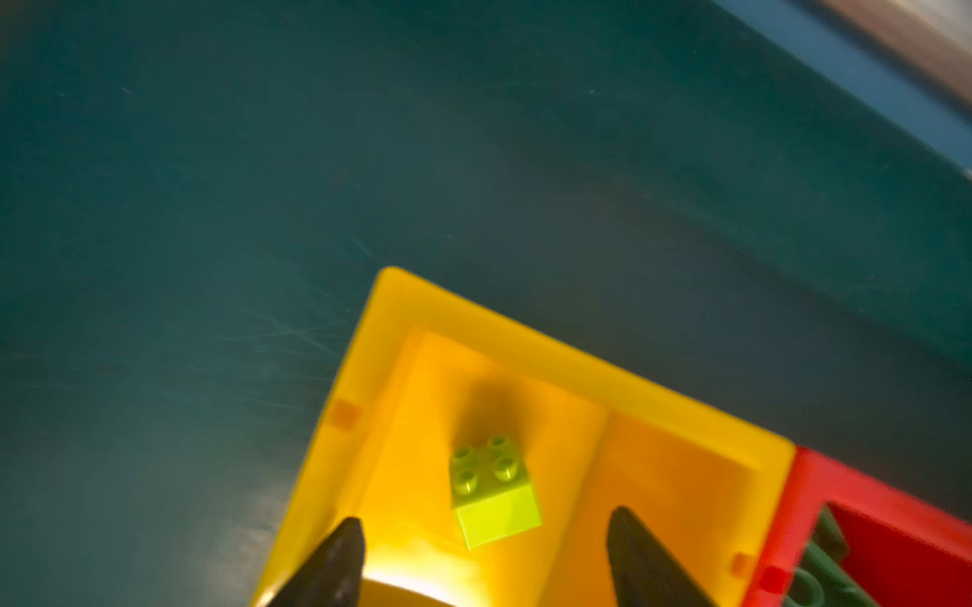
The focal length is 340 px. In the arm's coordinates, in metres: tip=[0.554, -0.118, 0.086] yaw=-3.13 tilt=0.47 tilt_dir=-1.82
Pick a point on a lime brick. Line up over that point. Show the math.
Lime brick: at (494, 497)
Going straight down, the gripper lands at: (463, 423)
Error right in the picture ≈ 0.009 m
Error up in the picture ≈ -0.014 m
Picture right, in the arm's axes = (cos(yaw), sin(yaw)) = (cos(-3.13), sin(-3.13)) = (-1.000, -0.012)
Picture up, in the arm's axes = (-sin(yaw), cos(yaw)) = (0.012, -1.000)
Move = error right × picture right + error up × picture up = 0.009 × (-1.000, -0.012) + (-0.014) × (0.012, -1.000) = (-0.009, 0.014) m
Target = tip + move = (0.554, -0.118) + (-0.009, 0.014) = (0.545, -0.104) m
Length of the move = √((-0.009)² + 0.014²) = 0.017 m
Lined up to begin with (within 0.02 m)? 0.017 < 0.02, so yes
